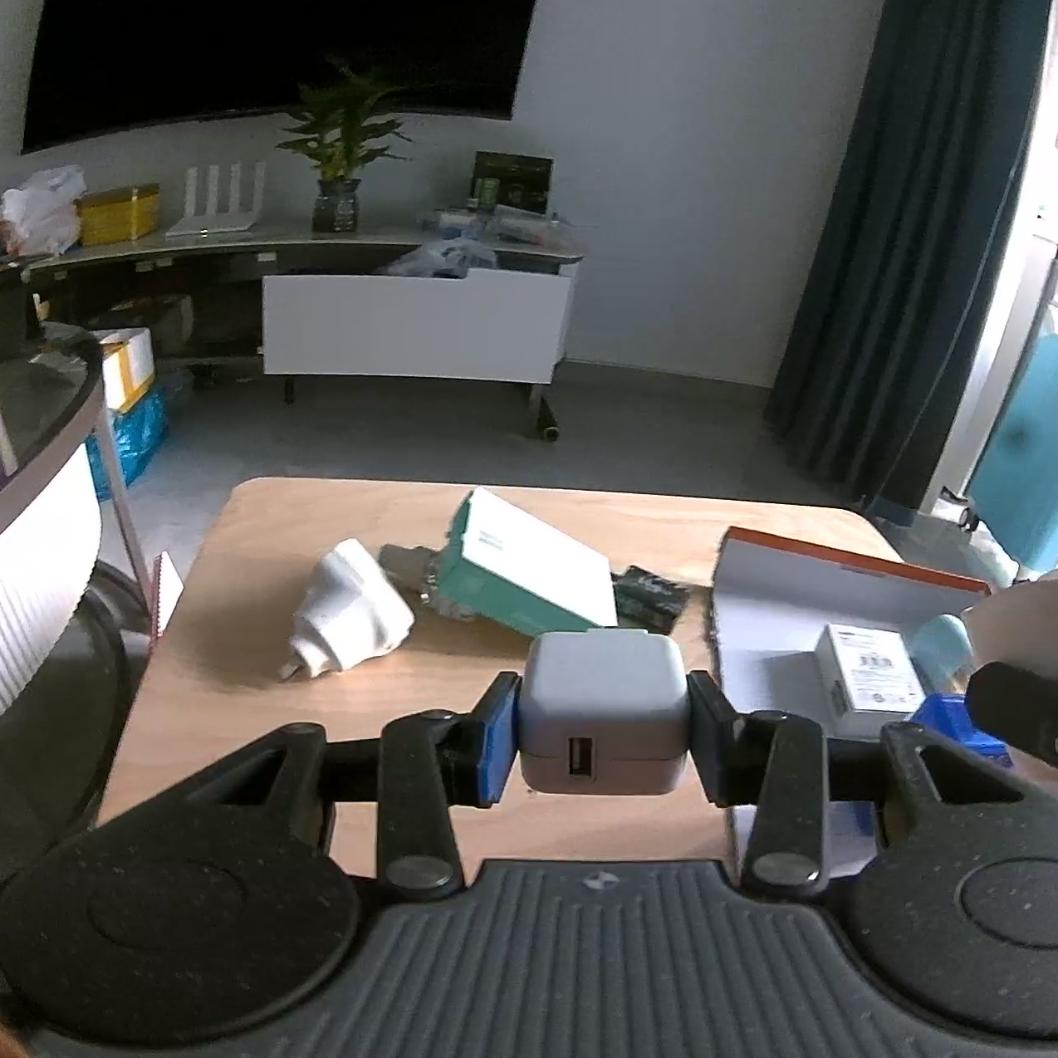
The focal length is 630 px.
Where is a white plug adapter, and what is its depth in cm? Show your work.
Pixel: (600, 711)
Opposite edges: (517, 711), (688, 711)
Span in pixels = 688 − 517 = 171 px
Physical span ≈ 3.4 cm
Depth = focal length × physical span / span in pixels = 630 × 3.4 / 171 = 12.5 cm
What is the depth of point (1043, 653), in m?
0.125
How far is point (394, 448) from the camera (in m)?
1.226
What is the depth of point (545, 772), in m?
0.127
